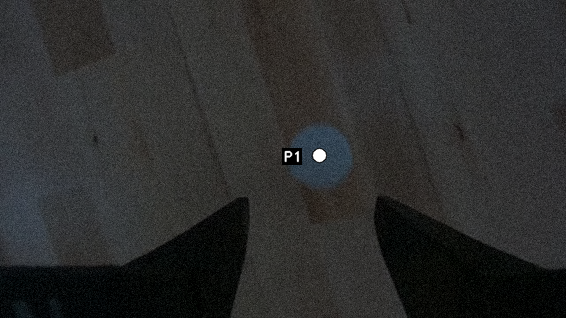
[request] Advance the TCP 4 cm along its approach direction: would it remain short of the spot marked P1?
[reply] Nope
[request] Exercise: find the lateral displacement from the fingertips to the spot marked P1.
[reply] 0.3 cm right
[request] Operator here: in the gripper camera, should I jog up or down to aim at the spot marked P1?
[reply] Up
